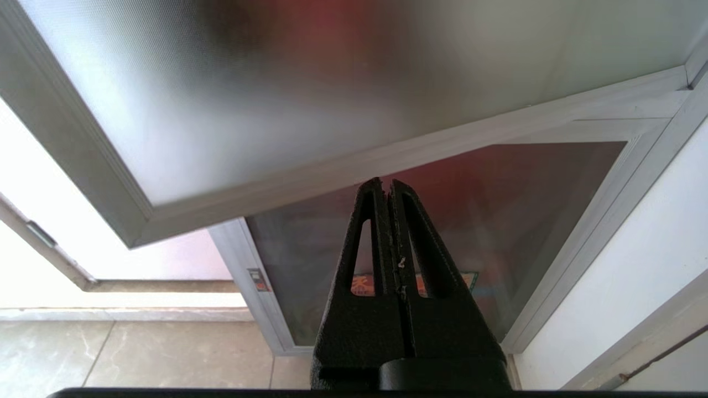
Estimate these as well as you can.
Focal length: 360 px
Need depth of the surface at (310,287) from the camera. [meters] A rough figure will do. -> Approximately 0.75 m.
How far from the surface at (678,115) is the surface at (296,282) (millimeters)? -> Approximately 653 mm.
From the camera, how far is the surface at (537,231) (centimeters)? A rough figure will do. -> Approximately 59 cm.
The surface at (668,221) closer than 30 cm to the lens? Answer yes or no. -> No.
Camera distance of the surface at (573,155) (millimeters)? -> Approximately 478 mm.
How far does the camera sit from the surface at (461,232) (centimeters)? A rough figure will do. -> Approximately 60 cm.
